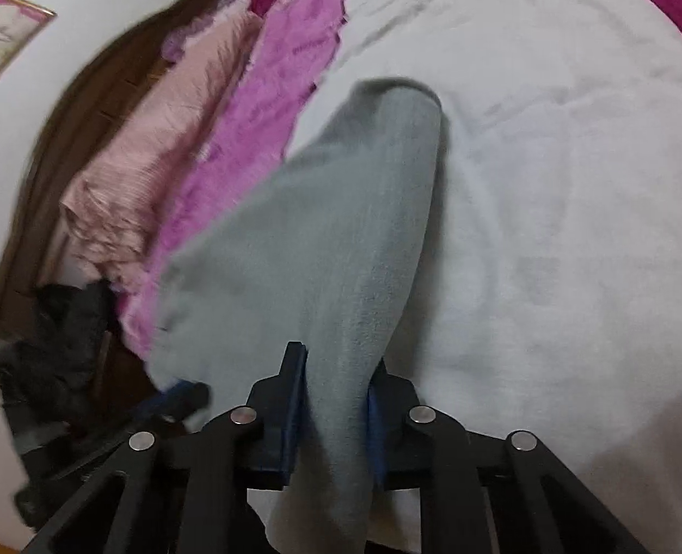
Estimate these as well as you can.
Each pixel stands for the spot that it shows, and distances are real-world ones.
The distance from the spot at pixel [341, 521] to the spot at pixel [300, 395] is 4.2 centimeters.
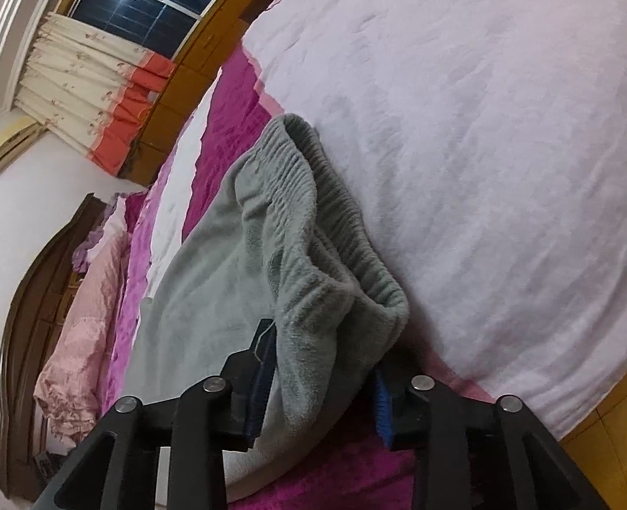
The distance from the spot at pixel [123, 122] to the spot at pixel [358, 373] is 293.7 centimeters.
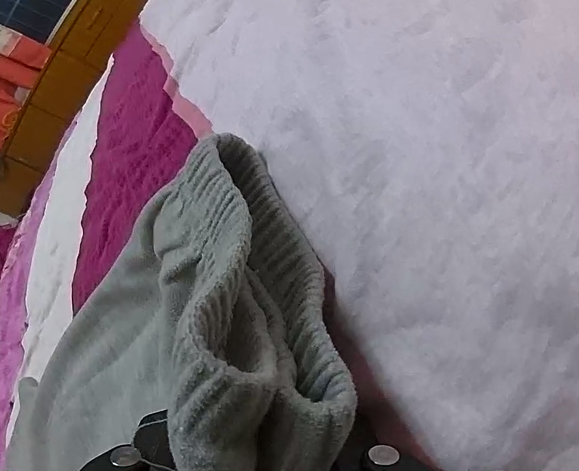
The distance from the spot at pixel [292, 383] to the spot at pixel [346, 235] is 4.3 centimeters.
